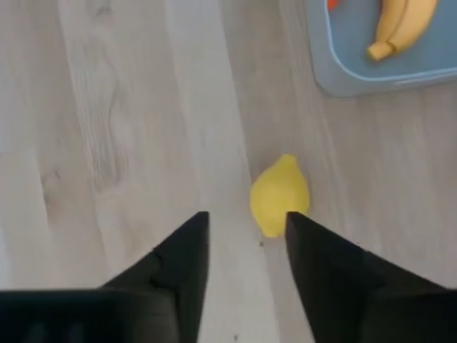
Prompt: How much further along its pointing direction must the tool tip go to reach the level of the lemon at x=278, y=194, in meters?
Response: 0.101 meters.

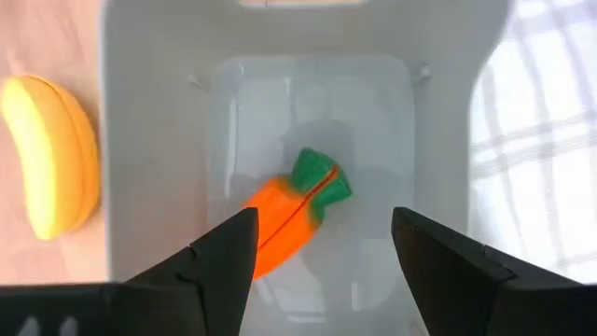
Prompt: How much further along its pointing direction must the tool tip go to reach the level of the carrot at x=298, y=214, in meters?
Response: 0.032 meters.

